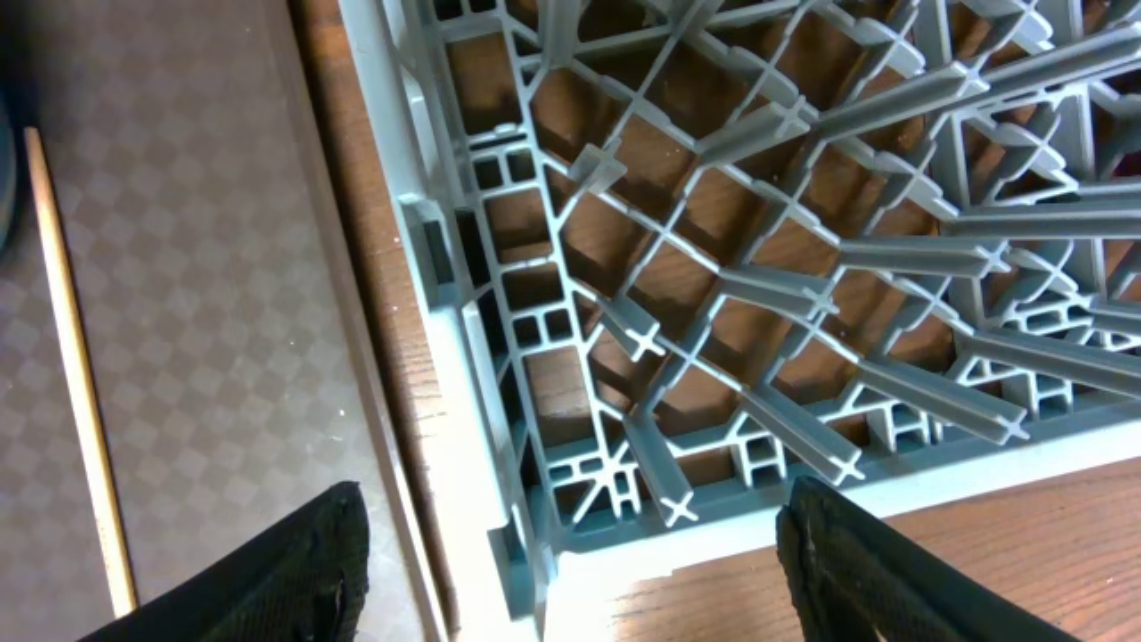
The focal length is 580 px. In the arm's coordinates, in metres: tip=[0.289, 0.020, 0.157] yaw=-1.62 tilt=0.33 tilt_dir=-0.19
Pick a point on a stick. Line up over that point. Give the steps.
Stick: pixel (73, 346)
Where the gripper would land: (547, 360)
Error right in the image ≈ -0.206 m
Error up in the image ≈ 0.006 m
Image right, in the arm's axes = (cos(yaw), sin(yaw)) = (cos(-1.62), sin(-1.62)) = (-0.049, -0.999)
Image up, in the arm's axes = (-sin(yaw), cos(yaw)) = (0.999, -0.049)
Move = error right × image right + error up × image up = -0.206 × (-0.049, -0.999) + 0.006 × (0.999, -0.049) = (0.016, 0.205) m
New position = tip + move = (0.289, 0.020) + (0.016, 0.205) = (0.305, 0.225) m
Distance to move = √(0.016² + 0.205²) = 0.206 m
Lined up to begin with (within 0.02 m)? 0.206 ≥ 0.02, so no
